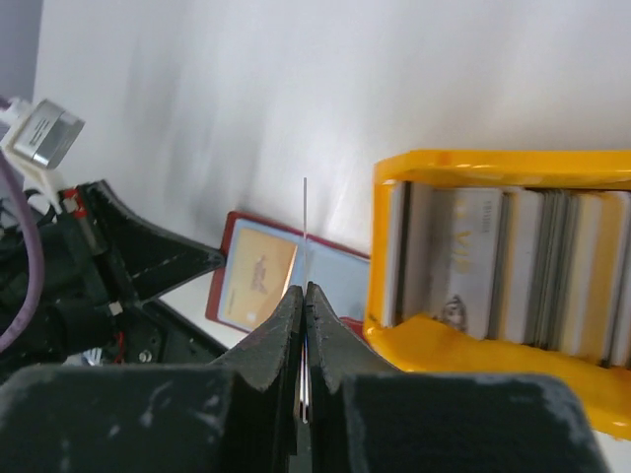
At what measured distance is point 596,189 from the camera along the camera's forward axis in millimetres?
193

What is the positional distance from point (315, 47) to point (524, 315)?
9.61 inches

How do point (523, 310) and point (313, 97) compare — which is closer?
point (523, 310)

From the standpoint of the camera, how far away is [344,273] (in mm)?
303

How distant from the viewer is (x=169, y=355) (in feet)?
1.38

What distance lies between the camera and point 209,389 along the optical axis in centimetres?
3.2

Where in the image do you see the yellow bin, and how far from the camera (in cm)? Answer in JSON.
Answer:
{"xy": [434, 340], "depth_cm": 22.9}

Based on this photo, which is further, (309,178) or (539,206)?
(309,178)

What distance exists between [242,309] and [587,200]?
27.7 centimetres

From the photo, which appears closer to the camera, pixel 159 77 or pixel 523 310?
pixel 523 310

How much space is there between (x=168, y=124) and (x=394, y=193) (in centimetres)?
27.6

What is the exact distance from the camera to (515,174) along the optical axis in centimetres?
17.8

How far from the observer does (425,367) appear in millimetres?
203

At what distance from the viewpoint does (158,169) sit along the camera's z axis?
0.41 m

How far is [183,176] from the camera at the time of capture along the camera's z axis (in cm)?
38.9

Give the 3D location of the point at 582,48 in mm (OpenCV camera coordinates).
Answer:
(152, -109, 218)

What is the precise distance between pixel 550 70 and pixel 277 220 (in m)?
0.22

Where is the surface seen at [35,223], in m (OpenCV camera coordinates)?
(-0.198, -0.012, 0.271)
